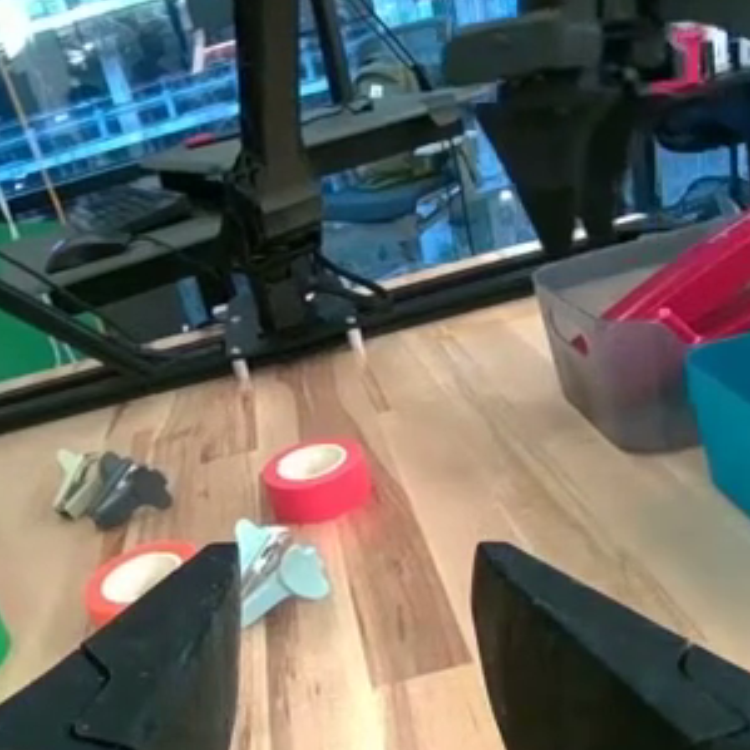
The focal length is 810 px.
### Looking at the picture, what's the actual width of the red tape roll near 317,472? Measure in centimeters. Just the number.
6.3

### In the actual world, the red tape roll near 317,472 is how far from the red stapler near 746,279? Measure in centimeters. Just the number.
28.0

